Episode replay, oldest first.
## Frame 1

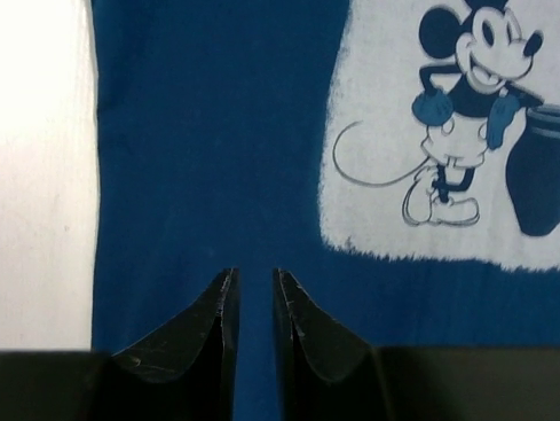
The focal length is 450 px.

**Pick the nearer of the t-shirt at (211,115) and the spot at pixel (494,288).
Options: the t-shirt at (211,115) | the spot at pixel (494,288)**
the t-shirt at (211,115)

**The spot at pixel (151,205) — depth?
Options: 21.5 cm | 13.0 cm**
21.5 cm

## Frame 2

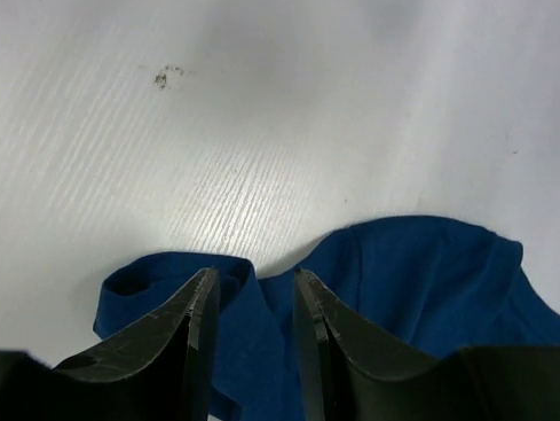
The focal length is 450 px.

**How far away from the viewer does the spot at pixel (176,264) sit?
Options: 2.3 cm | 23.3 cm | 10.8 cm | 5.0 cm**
23.3 cm

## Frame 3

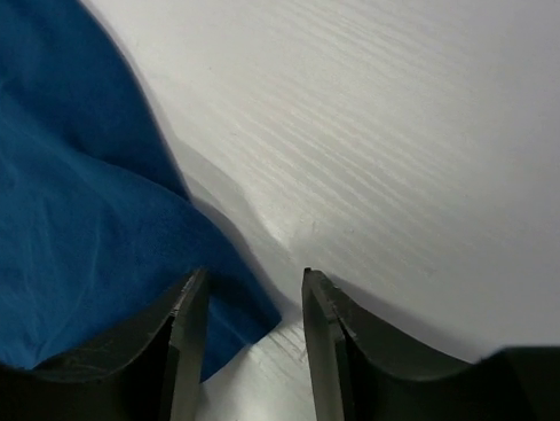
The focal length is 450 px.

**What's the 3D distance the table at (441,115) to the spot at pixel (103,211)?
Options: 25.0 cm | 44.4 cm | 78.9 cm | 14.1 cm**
14.1 cm

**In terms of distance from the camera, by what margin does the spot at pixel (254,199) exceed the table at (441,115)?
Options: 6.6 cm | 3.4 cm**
3.4 cm

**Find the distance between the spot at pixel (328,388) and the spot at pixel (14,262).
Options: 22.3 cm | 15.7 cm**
22.3 cm

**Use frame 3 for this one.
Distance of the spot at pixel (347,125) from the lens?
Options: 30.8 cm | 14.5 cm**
14.5 cm

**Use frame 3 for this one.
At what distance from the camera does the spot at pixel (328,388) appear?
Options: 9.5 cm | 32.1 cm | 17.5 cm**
9.5 cm

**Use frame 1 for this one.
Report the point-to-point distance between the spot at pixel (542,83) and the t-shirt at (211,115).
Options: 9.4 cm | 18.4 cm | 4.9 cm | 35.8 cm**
18.4 cm

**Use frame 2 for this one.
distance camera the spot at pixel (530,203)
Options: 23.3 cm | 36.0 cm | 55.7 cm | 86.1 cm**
36.0 cm

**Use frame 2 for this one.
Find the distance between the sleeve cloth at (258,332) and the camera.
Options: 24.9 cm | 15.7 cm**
24.9 cm

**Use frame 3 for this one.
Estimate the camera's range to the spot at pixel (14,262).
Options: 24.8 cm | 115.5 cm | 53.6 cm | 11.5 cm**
24.8 cm

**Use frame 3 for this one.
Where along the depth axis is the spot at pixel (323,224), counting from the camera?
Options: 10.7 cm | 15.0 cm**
15.0 cm

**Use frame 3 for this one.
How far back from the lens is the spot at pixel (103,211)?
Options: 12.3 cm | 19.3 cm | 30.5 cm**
19.3 cm

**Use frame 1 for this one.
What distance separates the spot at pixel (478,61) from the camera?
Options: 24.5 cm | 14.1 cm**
24.5 cm

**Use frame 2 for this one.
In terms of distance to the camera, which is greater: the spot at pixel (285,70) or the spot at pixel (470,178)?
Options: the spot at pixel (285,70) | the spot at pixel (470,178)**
the spot at pixel (470,178)

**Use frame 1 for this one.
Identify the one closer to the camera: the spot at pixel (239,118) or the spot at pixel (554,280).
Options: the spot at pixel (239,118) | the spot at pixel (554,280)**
the spot at pixel (239,118)

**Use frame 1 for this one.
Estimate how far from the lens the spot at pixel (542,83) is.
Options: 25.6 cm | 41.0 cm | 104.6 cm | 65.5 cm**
25.6 cm

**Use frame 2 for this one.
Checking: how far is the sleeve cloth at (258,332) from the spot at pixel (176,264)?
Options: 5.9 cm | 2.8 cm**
5.9 cm

